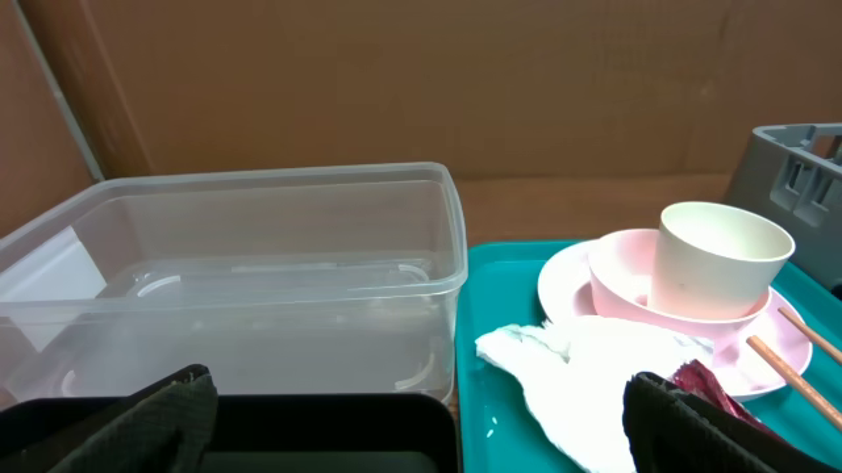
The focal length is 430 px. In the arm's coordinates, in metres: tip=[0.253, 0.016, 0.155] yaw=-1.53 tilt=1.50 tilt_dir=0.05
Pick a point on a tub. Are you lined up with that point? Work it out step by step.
Tub: pixel (263, 263)
Spot straight below the gripper: below the picture
Gap right in the picture ≈ -0.164 m
Gap up in the picture ≈ 0.289 m
Picture right, in the arm's axes = (cos(yaw), sin(yaw)) = (cos(-1.53), sin(-1.53)) = (0.041, -0.999)
Picture up, in the arm's axes = (-sin(yaw), cos(yaw)) = (0.999, 0.041)
Move = gap right × picture right + gap up × picture up = -0.164 × (0.041, -0.999) + 0.289 × (0.999, 0.041) = (0.282, 0.176) m
Goal = tip + move = (0.253, 0.016) + (0.282, 0.176) = (0.535, 0.192) m
Length of the move = √(0.282² + 0.176²) = 0.332 m
Lined up (within 0.02 m)? 0.332 ≥ 0.02, so no
